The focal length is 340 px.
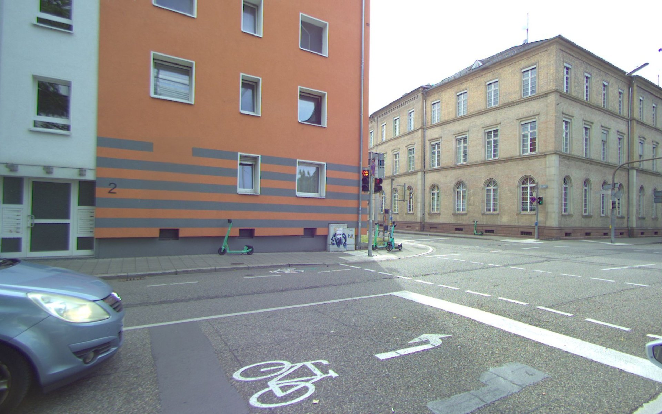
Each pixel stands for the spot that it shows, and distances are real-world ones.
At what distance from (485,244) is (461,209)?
1394 centimetres

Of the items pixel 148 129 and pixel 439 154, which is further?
pixel 439 154

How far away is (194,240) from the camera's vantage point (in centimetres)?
1132

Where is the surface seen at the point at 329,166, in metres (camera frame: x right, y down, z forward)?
(-0.18, -1.67, 13.80)

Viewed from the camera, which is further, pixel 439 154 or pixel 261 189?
pixel 439 154

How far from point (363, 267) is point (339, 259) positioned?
82.6 inches

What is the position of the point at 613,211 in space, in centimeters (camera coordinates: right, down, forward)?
(2451, 19, 2967)

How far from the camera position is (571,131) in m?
25.5

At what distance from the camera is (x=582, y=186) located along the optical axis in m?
26.7

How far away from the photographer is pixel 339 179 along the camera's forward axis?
554 inches

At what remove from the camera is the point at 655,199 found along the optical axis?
31.5m

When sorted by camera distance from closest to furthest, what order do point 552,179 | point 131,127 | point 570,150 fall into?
point 131,127 → point 552,179 → point 570,150

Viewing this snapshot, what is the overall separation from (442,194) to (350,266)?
24.9 metres

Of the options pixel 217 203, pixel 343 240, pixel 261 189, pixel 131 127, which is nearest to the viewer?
pixel 131 127

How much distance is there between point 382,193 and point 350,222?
88.9ft

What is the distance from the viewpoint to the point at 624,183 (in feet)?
99.0

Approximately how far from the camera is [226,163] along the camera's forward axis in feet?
38.3

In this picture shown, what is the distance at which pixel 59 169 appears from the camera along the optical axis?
9.39m

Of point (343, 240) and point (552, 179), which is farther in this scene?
point (552, 179)

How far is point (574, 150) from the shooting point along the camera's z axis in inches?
1009

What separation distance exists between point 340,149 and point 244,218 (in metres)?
4.83

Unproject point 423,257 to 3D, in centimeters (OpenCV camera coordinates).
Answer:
(309, 158, 1161)

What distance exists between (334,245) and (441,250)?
14.8 ft
